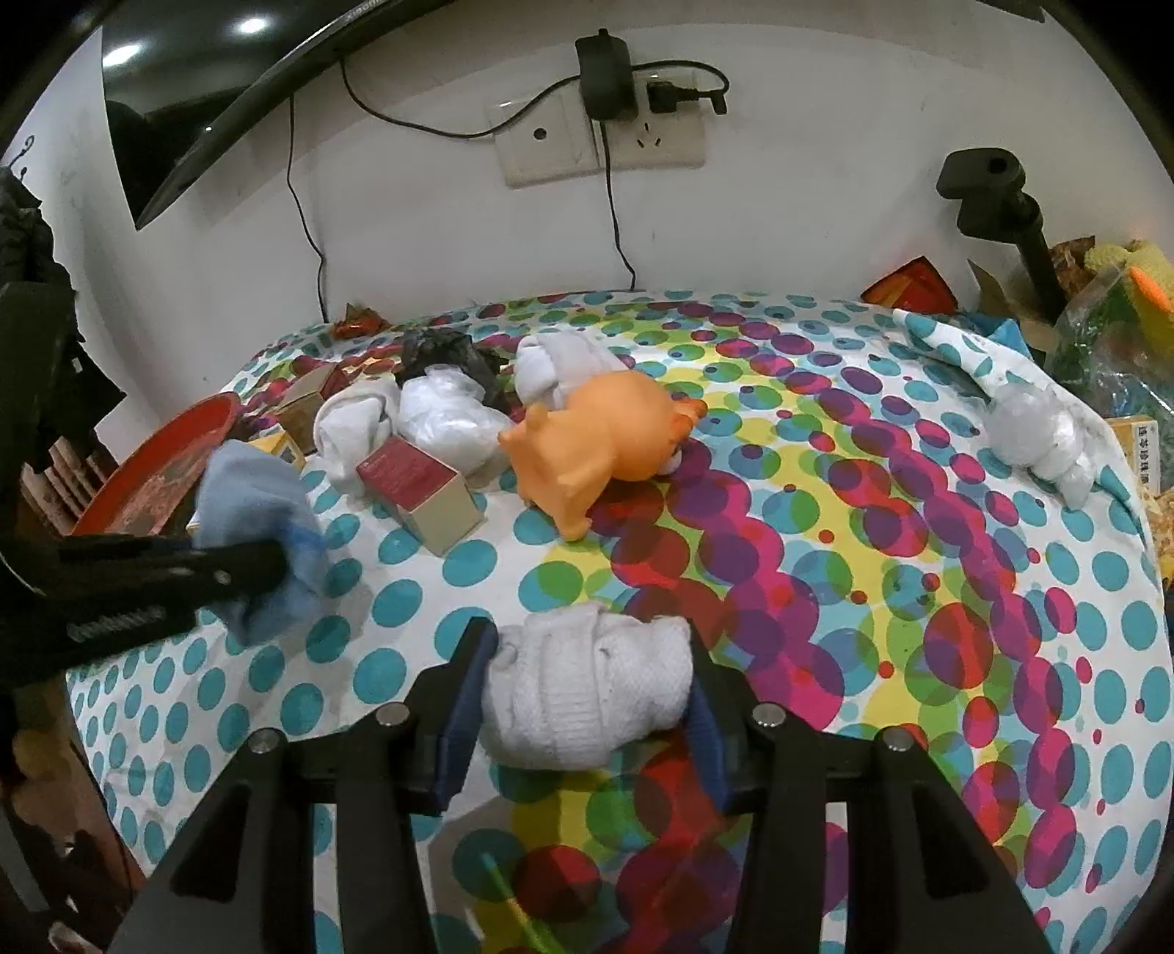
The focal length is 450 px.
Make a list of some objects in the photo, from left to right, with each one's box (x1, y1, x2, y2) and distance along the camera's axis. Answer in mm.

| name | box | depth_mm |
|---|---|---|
| red and beige box | [273, 363, 349, 454] | 260 |
| red and beige box | [357, 438, 484, 556] | 177 |
| white plastic bag | [396, 365, 512, 475] | 206 |
| white wall socket | [486, 83, 602, 187] | 277 |
| orange toy animal | [498, 371, 707, 541] | 171 |
| white wall socket | [591, 68, 706, 170] | 255 |

